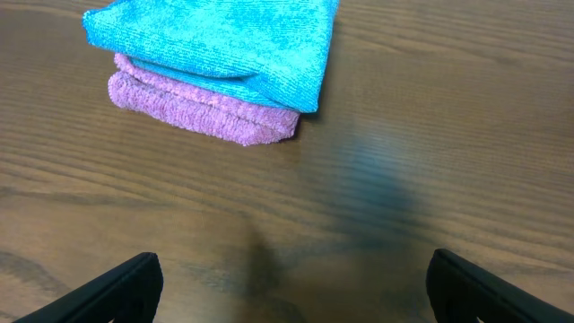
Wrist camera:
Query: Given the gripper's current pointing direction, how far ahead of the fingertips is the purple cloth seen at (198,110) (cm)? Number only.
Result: 14
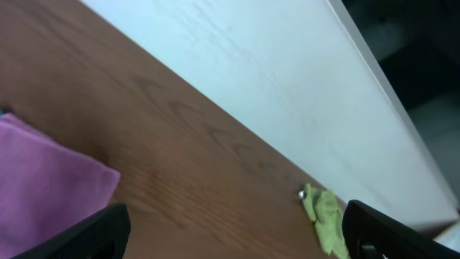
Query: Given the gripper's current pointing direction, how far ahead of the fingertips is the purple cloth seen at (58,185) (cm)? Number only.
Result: 11
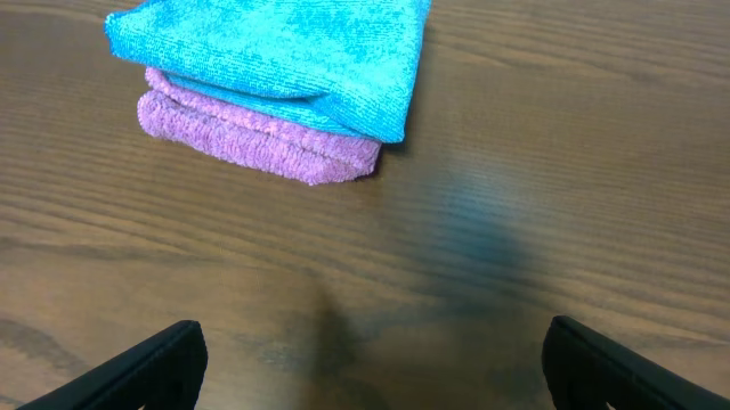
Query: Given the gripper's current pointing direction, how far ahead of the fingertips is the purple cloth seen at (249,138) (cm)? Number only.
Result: 14
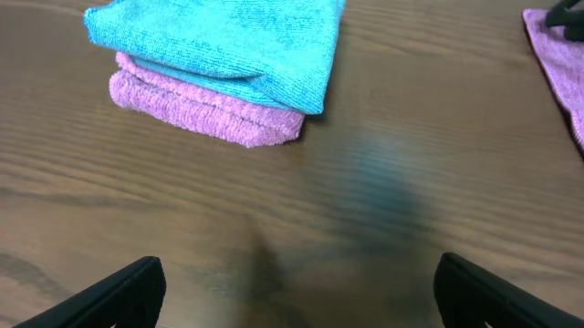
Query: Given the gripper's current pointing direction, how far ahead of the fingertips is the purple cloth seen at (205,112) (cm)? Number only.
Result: 14
